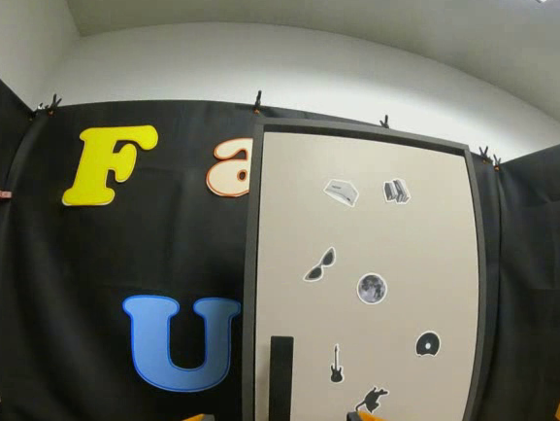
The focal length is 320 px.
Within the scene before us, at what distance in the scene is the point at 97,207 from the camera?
2.827 feet

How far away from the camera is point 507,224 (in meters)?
1.037

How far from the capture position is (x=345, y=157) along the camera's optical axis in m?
0.486

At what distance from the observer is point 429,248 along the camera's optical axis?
0.443 meters

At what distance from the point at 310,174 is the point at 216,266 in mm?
538

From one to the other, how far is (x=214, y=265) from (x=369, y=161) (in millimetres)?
594

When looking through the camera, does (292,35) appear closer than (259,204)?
No

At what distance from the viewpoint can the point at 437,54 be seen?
1.300m

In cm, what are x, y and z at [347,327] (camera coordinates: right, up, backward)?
(9.7, -18.2, -39.8)

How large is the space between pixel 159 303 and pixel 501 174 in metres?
1.447

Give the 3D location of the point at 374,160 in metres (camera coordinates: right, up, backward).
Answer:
(0.151, 0.096, -0.487)

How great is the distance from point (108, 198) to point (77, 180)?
0.149m

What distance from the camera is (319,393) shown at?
0.363 m

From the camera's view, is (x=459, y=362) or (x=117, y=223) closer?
(x=459, y=362)

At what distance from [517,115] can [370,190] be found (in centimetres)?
151.3

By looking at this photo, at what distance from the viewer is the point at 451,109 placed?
1219mm

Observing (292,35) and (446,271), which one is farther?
(292,35)

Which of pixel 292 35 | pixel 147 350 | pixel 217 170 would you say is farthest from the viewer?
pixel 292 35

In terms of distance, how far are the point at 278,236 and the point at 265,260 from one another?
0.138 feet

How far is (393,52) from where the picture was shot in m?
1.322

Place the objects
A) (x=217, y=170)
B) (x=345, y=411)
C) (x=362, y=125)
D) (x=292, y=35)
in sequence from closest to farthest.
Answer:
(x=345, y=411) < (x=362, y=125) < (x=217, y=170) < (x=292, y=35)

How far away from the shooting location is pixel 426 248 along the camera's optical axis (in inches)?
17.43

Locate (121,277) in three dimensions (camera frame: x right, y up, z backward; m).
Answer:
(-0.467, -0.205, -0.809)
